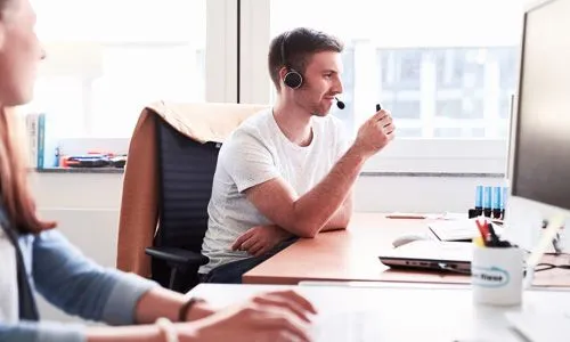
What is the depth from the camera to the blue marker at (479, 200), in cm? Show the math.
Edge pixels: (479, 185), (478, 215)
Actual size across the view ≈ 9.4 cm
Size in pixels = √((479 - 478)² + (215 - 185)²) = 30 px
Focal length ≈ 780 px
Distance from the camera = focal length × actual size / size in pixels = 780 × 9.4 / 30 = 244.4 cm
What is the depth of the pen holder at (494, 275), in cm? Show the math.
Edge pixels: (498, 247), (498, 305)
Actual size across the view ≈ 8.9 cm
Size in pixels = 305 - 247 = 58 px
Distance from the camera = focal length × actual size / size in pixels = 780 × 8.9 / 58 = 119.7 cm
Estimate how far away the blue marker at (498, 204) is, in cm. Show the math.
Edge pixels: (498, 186), (496, 218)
Actual size across the view ≈ 9.7 cm
Size in pixels = √((498 - 496)² + (218 - 186)²) = 32 px
Distance from the camera = focal length × actual size / size in pixels = 780 × 9.7 / 32 = 236.4 cm
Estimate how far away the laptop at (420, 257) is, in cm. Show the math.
Edge pixels: (378, 256), (471, 265)
Actual size across the view ≈ 18.0 cm
Size in pixels = √((471 - 378)² + (265 - 256)²) = 93 px
Distance from the camera = focal length × actual size / size in pixels = 780 × 18.0 / 93 = 151.0 cm
